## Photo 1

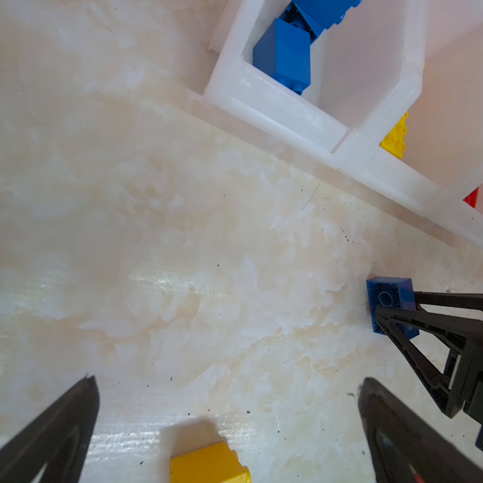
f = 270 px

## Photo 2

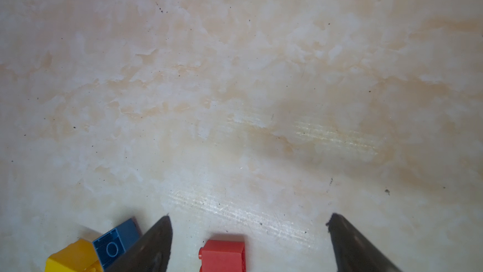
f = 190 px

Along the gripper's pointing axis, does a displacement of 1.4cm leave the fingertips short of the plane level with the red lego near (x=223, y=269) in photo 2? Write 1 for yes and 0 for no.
1
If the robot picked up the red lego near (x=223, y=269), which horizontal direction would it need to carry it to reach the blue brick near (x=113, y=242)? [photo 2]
Left
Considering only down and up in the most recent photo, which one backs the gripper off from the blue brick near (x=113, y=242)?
Up
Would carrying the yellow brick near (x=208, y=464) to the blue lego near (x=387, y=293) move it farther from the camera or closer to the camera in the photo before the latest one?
Farther
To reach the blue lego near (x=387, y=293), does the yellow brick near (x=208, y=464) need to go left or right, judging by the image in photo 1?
Right
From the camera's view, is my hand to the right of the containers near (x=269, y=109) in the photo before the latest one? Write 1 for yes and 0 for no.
0
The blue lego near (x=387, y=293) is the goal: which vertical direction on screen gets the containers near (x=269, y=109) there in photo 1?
Down
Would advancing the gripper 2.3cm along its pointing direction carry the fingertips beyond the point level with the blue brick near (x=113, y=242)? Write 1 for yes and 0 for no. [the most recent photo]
0
